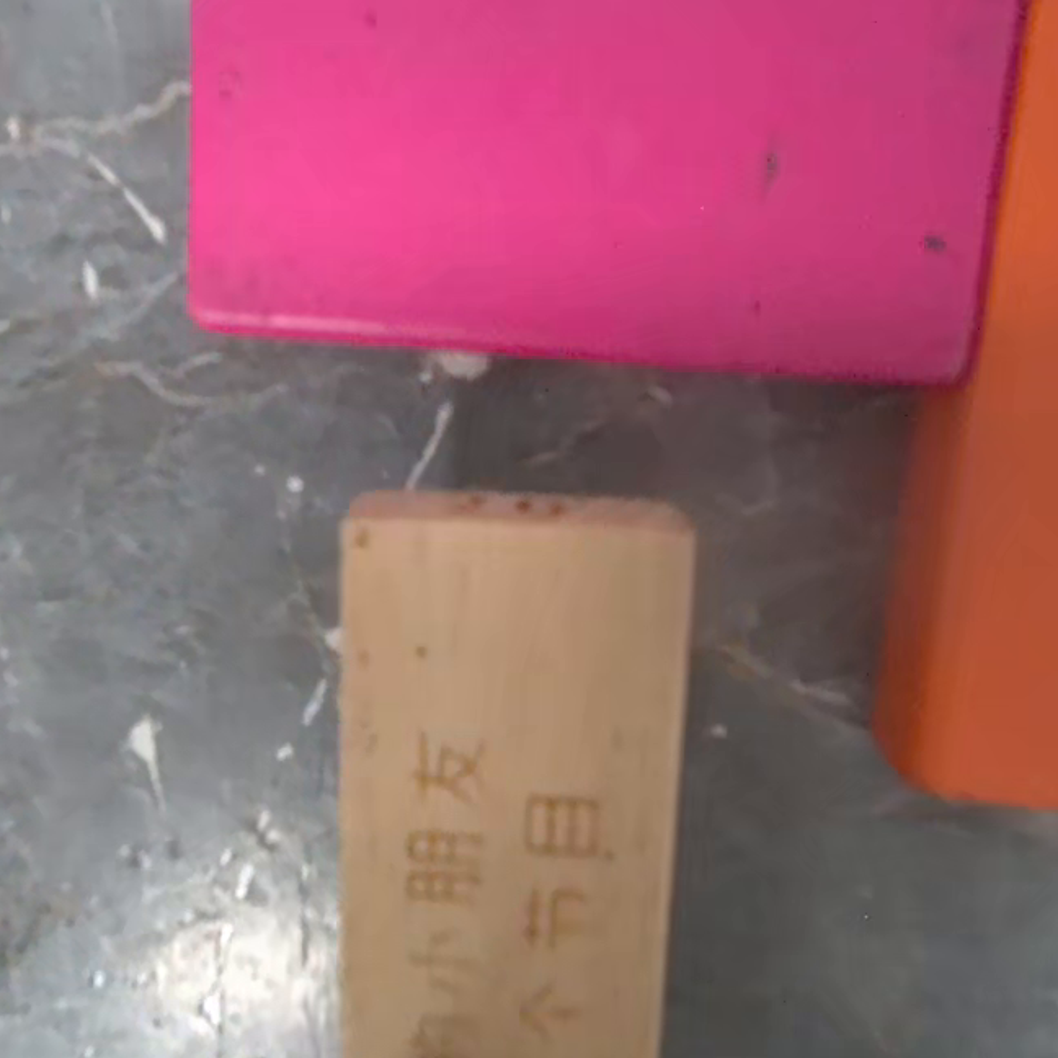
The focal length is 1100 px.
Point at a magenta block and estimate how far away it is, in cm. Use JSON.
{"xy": [650, 147], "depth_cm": 8.3}
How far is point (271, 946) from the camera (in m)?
0.112
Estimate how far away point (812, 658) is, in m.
0.102
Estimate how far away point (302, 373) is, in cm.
10.2
